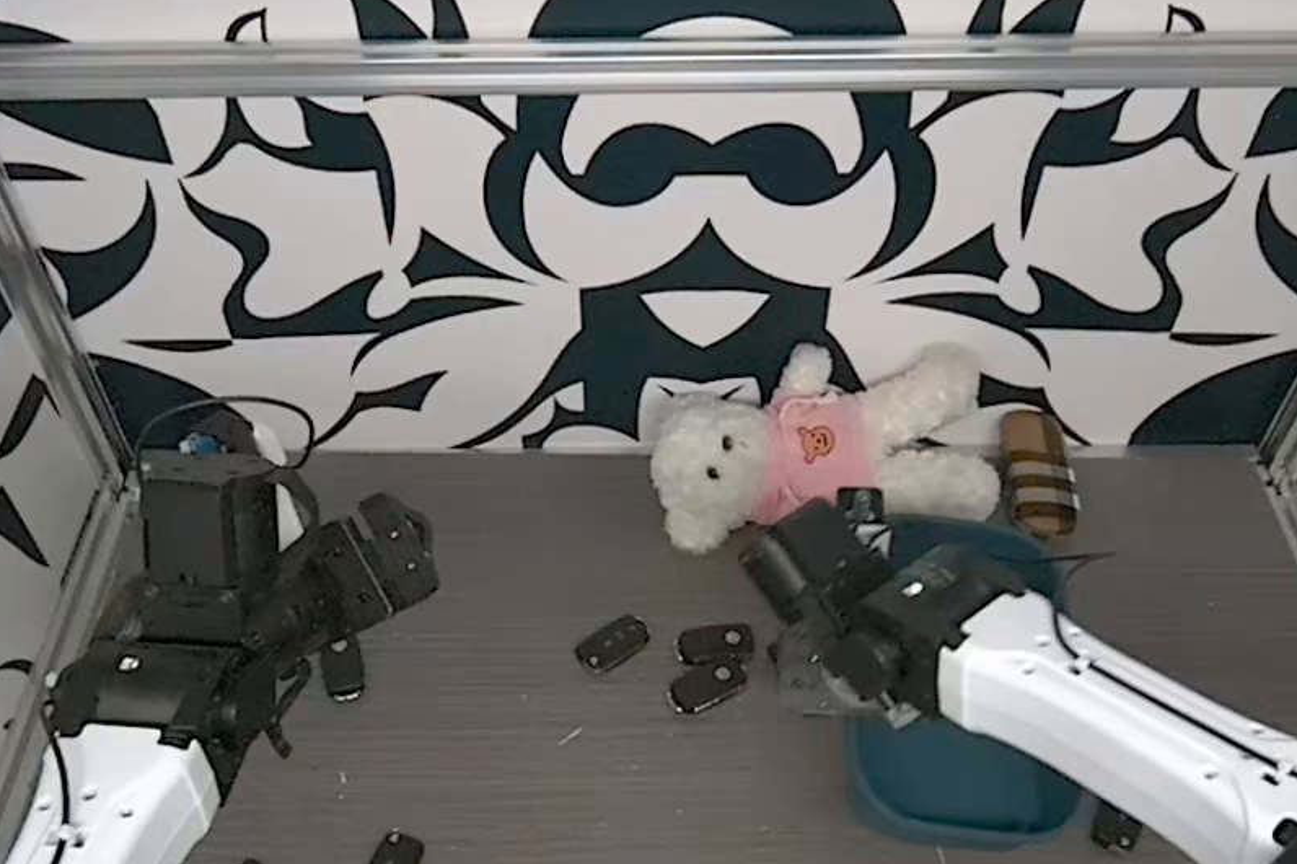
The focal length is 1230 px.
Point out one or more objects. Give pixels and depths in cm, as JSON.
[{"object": "aluminium frame post", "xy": [26, 258], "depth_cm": 105.6}, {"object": "black key fob tilted", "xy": [608, 644], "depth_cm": 106.2}, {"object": "black key fob edge", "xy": [696, 646], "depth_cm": 106.5}, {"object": "brown plaid cylinder toy", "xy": [1043, 488], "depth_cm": 116.4}]
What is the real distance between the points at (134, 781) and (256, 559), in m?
0.138
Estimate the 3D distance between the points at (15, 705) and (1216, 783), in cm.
99.9
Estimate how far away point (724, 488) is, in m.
1.105
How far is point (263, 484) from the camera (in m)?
0.610
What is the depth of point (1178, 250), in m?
1.092
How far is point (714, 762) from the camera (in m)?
1.016
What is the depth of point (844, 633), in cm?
63.9
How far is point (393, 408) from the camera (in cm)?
122.3
